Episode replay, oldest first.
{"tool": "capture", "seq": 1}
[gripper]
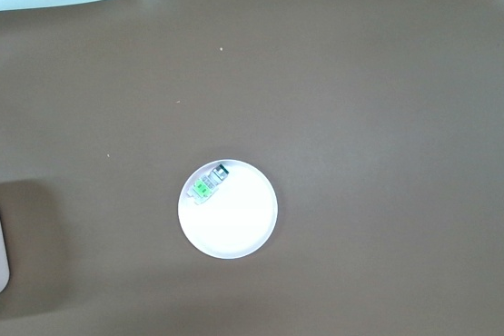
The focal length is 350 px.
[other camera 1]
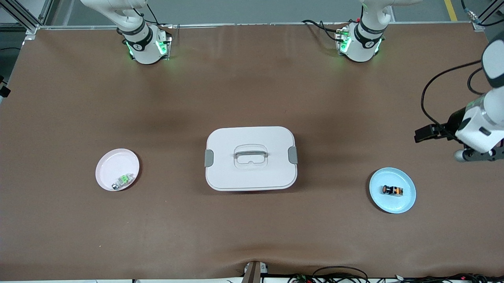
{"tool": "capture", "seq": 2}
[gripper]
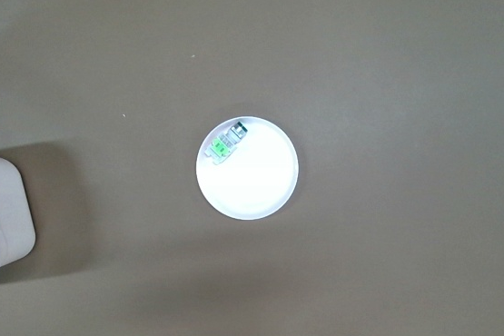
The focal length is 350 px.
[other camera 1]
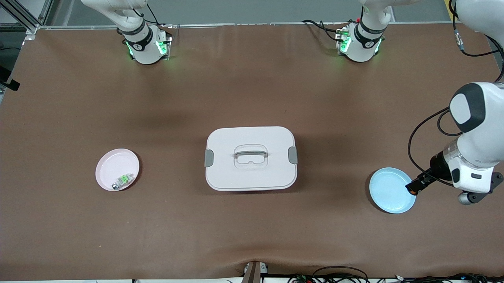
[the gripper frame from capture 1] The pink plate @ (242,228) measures 18.5 cm across.
